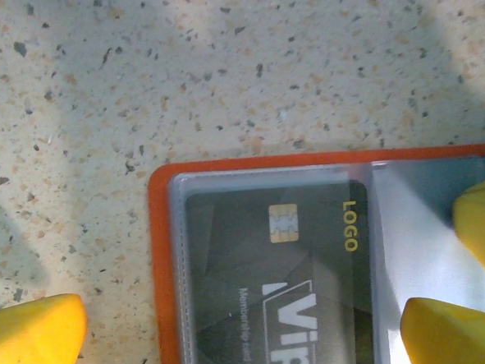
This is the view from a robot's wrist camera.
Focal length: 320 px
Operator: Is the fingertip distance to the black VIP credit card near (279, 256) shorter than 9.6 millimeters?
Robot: No
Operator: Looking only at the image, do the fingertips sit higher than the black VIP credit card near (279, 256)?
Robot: No
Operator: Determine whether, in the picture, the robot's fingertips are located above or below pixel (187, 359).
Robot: Above
